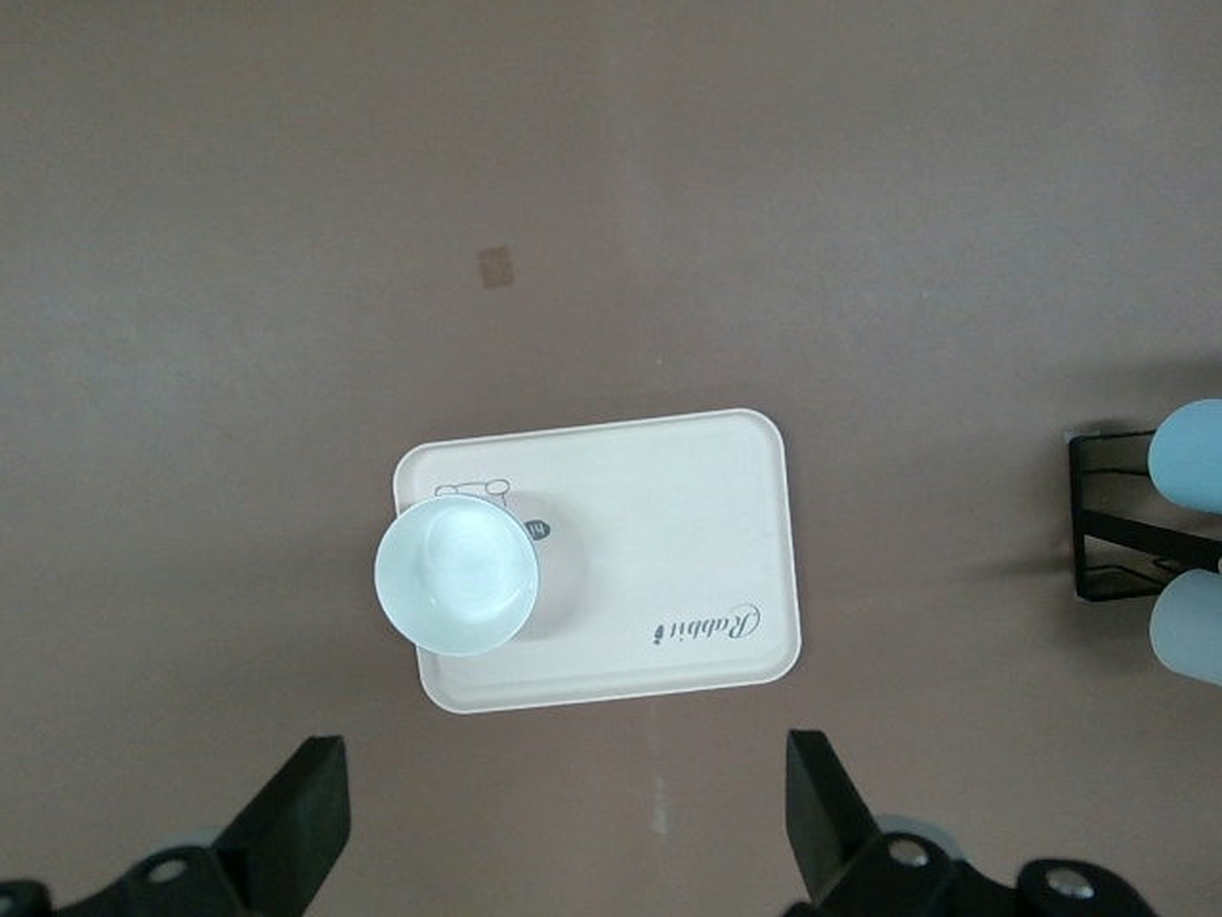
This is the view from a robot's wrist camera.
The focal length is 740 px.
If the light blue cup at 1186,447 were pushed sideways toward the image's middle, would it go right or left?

left

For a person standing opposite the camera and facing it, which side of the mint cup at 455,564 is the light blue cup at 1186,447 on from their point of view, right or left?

left

